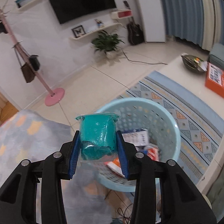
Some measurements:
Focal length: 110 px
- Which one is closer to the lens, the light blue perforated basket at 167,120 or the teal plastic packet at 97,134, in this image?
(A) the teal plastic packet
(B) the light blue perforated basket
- A
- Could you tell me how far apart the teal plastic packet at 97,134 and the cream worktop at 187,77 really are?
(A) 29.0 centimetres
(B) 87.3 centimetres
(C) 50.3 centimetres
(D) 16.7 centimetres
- B
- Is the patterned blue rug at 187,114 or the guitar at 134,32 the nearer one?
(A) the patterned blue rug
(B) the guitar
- A
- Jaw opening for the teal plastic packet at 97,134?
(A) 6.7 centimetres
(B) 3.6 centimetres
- B
